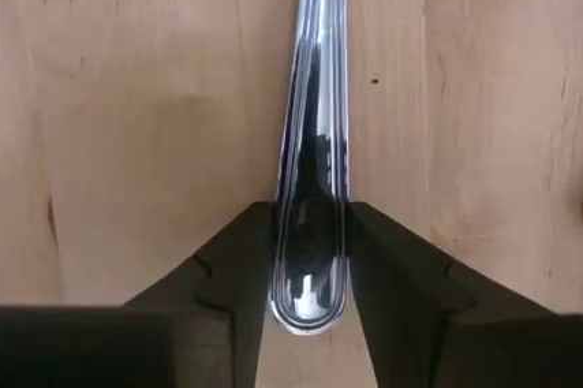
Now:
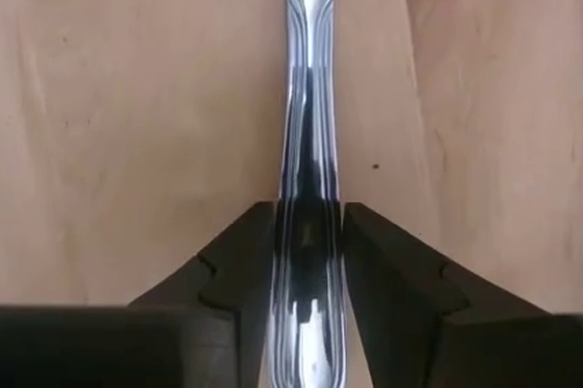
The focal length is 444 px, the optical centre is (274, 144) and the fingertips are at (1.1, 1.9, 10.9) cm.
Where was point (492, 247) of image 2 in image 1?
[479, 178]
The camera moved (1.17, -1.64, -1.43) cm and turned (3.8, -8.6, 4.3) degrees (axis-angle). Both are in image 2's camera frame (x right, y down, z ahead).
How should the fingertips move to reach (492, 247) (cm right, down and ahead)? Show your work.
Match in image 1: (479, 178)
Lens distortion: small
With the camera's turn undone = (479, 178) rotated by (-3.8, 8.6, -4.3) degrees = (572, 193)
Parallax in x = 572 - 492 = 80 px
Pixels from centre = 572 - 274 = 298 px
Depth = (focal length * move right - pixels from centre * move ahead) / parallax = (444 * 1.17 - 298 * (-1.43)) / 80 = (519.48 - (-426.14)) / 80 = 945.62 / 80 = 11.8 cm
Right of the camera = (x - centre x) * depth / focal length = (492 - 274) * 11.8 / 444 = 5.8 cm
Down from the camera = (y - centre y) * depth / focal length = (247 - 144) * 11.8 / 444 = 2.7 cm
Offset = (right, down, depth) - fingertips = (5.8, 2.7, 11.8) - (1.1, 1.9, 10.9) = (4.7, 0.8, 0.9) cm
Would closing now pinch that exact spot? maybe
